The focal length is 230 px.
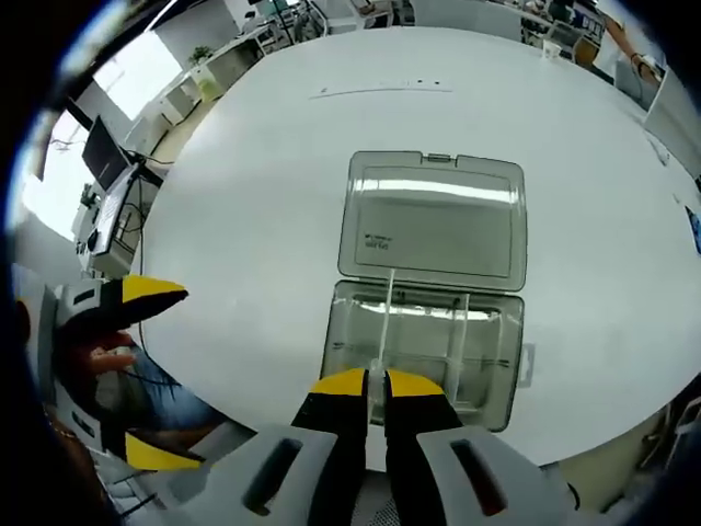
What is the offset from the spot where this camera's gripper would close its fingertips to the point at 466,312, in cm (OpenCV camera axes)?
(6.3, -2.0, 3.5)

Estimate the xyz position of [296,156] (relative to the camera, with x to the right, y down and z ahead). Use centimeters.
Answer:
(-11.3, -17.3, 31.9)

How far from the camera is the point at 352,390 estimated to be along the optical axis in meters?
0.080

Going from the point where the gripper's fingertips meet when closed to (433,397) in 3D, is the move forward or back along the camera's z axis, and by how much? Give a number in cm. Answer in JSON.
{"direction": "back", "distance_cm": 5.2}

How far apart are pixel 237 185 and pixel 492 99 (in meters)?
0.487

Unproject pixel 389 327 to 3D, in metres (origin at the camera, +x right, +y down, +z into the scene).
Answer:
(0.020, 0.059, 0.218)

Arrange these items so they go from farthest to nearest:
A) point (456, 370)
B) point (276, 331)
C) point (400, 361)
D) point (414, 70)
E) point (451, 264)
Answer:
point (414, 70) > point (276, 331) > point (400, 361) > point (451, 264) > point (456, 370)

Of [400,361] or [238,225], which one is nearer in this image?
[400,361]

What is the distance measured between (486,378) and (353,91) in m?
0.508

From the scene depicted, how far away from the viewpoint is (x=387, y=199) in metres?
0.198

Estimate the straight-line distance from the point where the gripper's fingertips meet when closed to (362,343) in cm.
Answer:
9.3

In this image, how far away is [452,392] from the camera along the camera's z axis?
0.148 meters

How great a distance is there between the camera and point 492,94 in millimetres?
302

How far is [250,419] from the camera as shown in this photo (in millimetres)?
210

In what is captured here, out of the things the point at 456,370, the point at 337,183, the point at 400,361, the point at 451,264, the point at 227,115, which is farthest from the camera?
the point at 227,115

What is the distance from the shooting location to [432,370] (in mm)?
197

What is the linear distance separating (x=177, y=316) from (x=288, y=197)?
0.270 m

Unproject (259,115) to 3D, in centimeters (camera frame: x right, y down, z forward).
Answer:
(-25.1, -34.6, 40.1)

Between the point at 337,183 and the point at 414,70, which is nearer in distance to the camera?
the point at 337,183

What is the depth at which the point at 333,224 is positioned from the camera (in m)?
0.266

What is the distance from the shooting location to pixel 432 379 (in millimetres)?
195

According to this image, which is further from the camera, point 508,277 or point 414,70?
point 414,70

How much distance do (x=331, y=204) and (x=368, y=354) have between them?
0.590 feet

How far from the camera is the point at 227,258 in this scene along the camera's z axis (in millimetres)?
285

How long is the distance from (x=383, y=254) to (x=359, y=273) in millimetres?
26

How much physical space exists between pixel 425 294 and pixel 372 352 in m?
0.080

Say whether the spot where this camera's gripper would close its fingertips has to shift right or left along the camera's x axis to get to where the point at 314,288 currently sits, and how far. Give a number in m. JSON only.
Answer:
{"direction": "left", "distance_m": 0.069}
